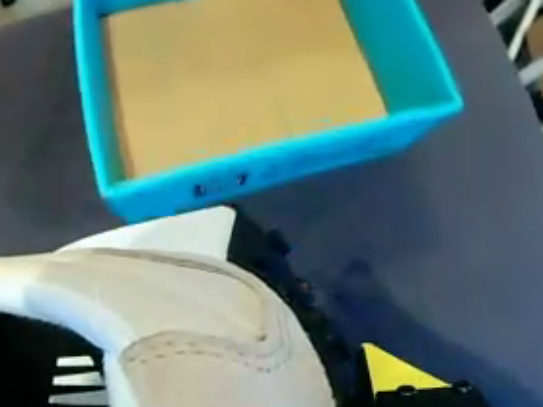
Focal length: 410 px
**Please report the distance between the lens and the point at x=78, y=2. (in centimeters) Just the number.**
34.4

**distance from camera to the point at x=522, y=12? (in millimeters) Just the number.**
1319

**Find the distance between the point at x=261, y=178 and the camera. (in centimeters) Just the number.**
43.4

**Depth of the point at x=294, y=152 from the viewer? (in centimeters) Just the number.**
37.3

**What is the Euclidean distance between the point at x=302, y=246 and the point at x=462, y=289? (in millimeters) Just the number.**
232

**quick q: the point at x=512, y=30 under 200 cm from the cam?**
Yes

